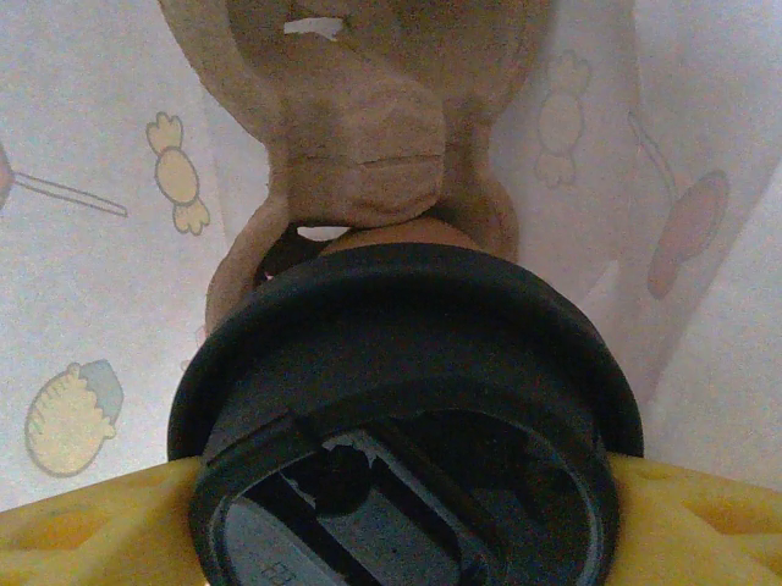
Q1. Horizontal and vertical move so the jaws point at the black-lidded coffee at <403, 354>? Reply in plain English.
A1. Roughly 0.0 centimetres to the right and 3.6 centimetres up.

